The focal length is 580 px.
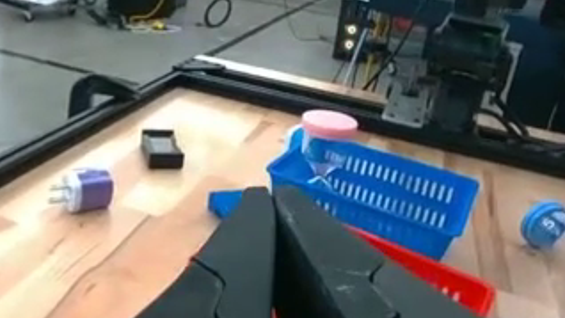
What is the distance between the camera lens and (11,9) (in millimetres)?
4287

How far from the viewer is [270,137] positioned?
0.674m

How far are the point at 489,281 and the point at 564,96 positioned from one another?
0.615 meters

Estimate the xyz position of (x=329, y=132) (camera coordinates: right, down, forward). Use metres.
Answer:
(0.035, -0.021, 0.452)

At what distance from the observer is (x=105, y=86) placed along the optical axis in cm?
66.1

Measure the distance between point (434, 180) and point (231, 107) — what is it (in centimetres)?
31.0

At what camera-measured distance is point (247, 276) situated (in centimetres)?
7.0

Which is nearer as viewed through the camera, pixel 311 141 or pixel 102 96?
pixel 311 141

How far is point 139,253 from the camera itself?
1.407ft

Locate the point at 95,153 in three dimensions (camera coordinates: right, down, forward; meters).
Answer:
(-0.189, -0.005, 0.565)

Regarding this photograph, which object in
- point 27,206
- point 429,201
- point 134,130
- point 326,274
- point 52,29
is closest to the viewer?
point 326,274

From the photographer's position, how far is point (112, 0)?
4358mm

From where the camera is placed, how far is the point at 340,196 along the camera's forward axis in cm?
44.9

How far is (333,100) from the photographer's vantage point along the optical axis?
802 mm

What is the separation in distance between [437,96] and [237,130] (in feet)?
0.823

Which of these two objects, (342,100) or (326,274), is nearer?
(326,274)

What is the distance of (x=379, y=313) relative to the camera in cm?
6.4

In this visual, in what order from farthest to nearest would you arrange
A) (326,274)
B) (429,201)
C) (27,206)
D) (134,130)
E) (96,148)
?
(134,130), (96,148), (429,201), (27,206), (326,274)

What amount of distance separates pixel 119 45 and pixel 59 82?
2.936ft

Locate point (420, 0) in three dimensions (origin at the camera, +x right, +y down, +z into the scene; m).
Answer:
(0.251, -0.292, 1.070)

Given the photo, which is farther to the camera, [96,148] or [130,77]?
[130,77]

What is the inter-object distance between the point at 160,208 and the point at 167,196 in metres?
0.023
